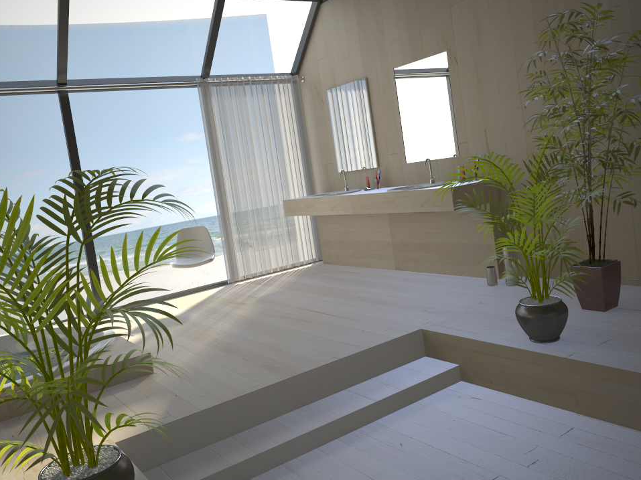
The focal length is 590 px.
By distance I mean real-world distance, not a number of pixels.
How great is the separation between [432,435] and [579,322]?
1.12 metres

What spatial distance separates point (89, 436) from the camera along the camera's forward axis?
6.04ft

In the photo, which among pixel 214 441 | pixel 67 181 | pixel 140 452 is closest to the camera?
pixel 67 181

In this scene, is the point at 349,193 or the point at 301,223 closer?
the point at 349,193

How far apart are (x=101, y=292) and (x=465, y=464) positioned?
164 cm

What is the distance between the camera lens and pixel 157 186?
210 centimetres

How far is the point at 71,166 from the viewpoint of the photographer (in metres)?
5.29

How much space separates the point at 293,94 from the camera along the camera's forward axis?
6416 millimetres

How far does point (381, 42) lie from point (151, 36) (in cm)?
1176

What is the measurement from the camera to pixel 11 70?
46.2ft

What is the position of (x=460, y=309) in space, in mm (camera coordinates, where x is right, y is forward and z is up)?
(917, 3907, -454)

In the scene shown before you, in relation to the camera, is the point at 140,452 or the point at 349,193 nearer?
the point at 140,452

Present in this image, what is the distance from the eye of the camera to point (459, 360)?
3.39m

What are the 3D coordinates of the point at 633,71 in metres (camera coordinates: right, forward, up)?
(1.93, 3.59, 1.04)

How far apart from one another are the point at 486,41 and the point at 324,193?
7.58ft

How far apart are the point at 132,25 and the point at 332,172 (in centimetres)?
1127

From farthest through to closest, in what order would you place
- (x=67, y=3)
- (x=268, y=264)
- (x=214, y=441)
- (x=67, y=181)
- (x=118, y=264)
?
1. (x=118, y=264)
2. (x=268, y=264)
3. (x=67, y=3)
4. (x=214, y=441)
5. (x=67, y=181)

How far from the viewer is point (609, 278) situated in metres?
3.39

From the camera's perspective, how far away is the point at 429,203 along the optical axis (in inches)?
177

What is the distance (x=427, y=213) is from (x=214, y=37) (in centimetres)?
266

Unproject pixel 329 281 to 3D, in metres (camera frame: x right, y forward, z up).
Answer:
(0.08, 5.53, -0.38)

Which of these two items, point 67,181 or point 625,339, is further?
point 625,339

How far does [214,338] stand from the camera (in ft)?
13.4
